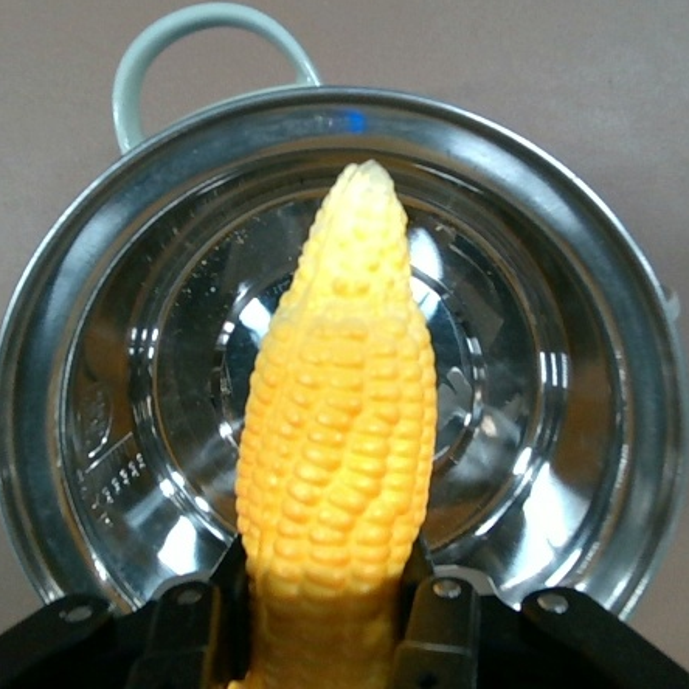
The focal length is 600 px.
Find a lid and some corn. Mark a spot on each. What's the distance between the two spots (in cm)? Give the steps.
Lid: at (143, 304), depth ~ 24.3 cm
Corn: at (340, 410), depth ~ 11.8 cm
Difference across the image ~ 9.0 cm
Depth difference = 24.3 - 11.8 = 12.5 cm
Total distance = sqrt(difference across the image**2 + depth difference**2) = sqrt(9.0**2 + 12.5**2) = 15.4 cm
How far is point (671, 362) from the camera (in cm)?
19.6
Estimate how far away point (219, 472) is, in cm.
28.2
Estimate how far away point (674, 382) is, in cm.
19.7
